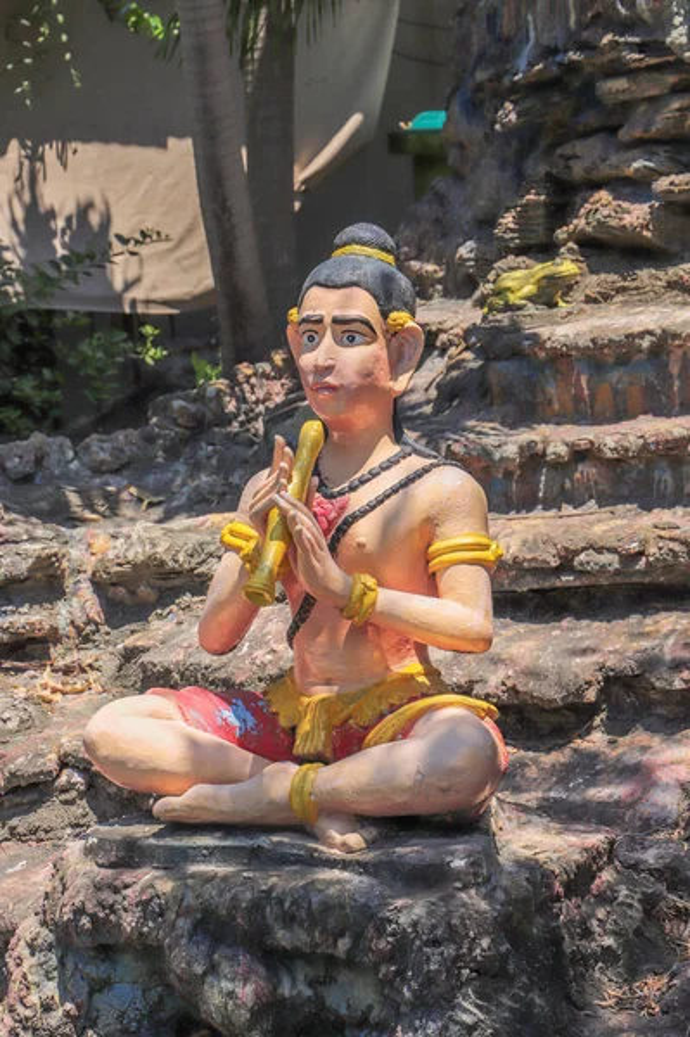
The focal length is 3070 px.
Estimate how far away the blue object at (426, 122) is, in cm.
2110.9
